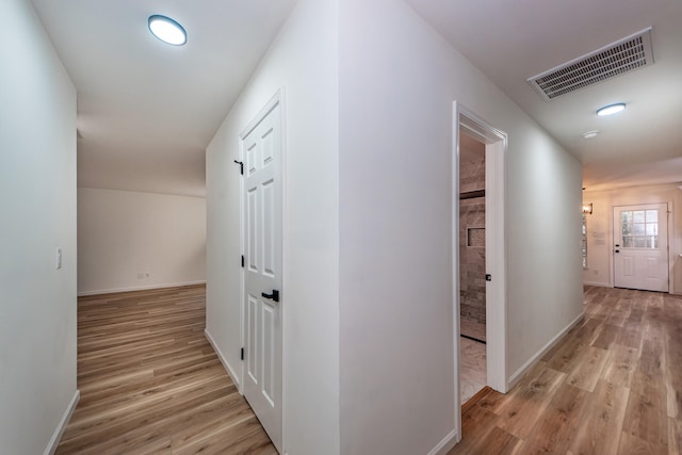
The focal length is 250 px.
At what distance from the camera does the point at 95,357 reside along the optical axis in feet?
9.25

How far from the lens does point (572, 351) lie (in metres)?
2.88

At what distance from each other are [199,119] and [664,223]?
358 inches

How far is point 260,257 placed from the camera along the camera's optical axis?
181 cm

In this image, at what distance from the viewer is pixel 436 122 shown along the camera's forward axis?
154 cm

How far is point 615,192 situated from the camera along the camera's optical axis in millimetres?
6172

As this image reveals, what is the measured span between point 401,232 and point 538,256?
2236mm

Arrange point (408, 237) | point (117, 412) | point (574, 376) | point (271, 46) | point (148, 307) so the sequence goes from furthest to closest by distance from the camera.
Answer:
point (148, 307) > point (574, 376) > point (117, 412) > point (271, 46) > point (408, 237)

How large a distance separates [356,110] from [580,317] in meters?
4.78

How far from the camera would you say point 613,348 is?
294 centimetres

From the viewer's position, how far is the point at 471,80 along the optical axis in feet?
5.93

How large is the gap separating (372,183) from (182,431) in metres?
2.12

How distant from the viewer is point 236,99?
2311mm

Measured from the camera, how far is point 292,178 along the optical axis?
1.40 meters

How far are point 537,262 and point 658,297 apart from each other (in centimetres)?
521

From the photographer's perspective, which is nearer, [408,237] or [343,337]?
[343,337]

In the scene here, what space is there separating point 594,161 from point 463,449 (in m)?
4.59

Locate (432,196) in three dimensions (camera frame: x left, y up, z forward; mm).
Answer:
(-540, 183, 1510)

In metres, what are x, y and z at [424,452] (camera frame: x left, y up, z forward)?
(-0.47, -1.26, 1.43)

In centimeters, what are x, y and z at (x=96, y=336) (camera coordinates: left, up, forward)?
(328, -146, 341)

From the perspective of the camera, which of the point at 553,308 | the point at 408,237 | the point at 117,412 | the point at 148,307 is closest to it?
the point at 408,237

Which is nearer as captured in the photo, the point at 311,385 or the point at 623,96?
the point at 311,385

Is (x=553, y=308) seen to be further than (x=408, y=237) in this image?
Yes
